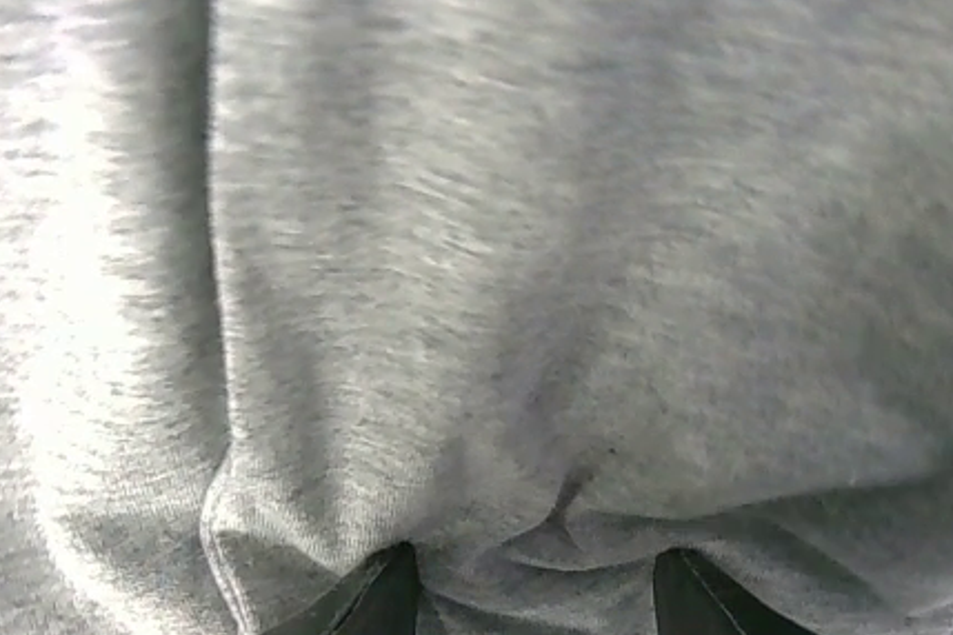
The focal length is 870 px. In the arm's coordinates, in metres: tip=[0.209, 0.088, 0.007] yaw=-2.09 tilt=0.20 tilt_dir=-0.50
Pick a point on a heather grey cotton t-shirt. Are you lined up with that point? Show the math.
Heather grey cotton t-shirt: pixel (545, 243)
Where the gripper would land: (527, 555)
Error right in the picture ≈ 0.004 m
Error up in the picture ≈ 0.060 m
Picture right, in the arm's axes = (cos(yaw), sin(yaw)) = (cos(-2.09), sin(-2.09)) = (-0.496, -0.868)
Picture up, in the arm's axes = (-sin(yaw), cos(yaw)) = (0.868, -0.496)
Move = error right × picture right + error up × picture up = 0.004 × (-0.496, -0.868) + 0.060 × (0.868, -0.496) = (0.050, -0.033) m
Target = tip + move = (0.209, 0.088) + (0.050, -0.033) = (0.259, 0.055) m
Length of the move = √(0.050² + (-0.033)²) = 0.060 m
Lined up (within 0.02 m)? 0.060 ≥ 0.02, so no
